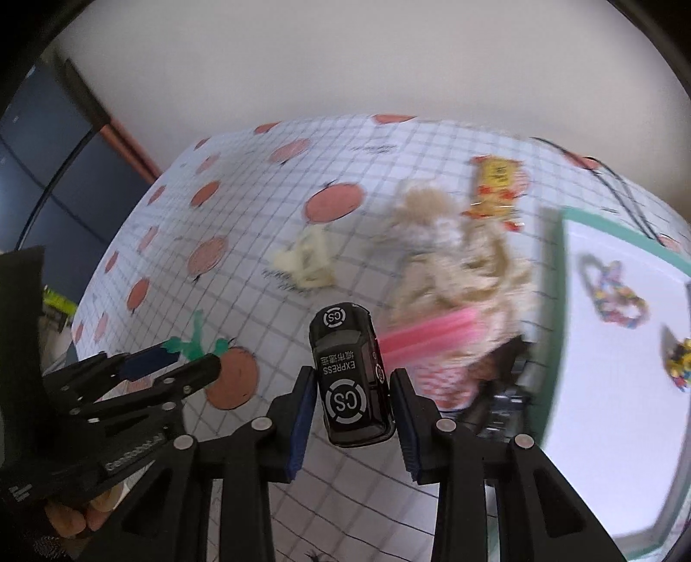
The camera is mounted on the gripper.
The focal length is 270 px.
dist the black toy car seen at (348, 381) to the teal-rimmed white tray seen at (562, 303): 17 cm
dist point (476, 213) to point (398, 477): 23 cm
range to the teal-rimmed white tray seen at (562, 303): 15 cm
farther from camera (point (328, 242) vs the black toy car seen at (348, 381)): Point (328, 242)
point (398, 477) distance to camera: 15 cm
depth to point (476, 213): 21 cm
point (328, 242)–point (367, 216) distance: 5 cm
point (231, 96) observed depth: 48 cm
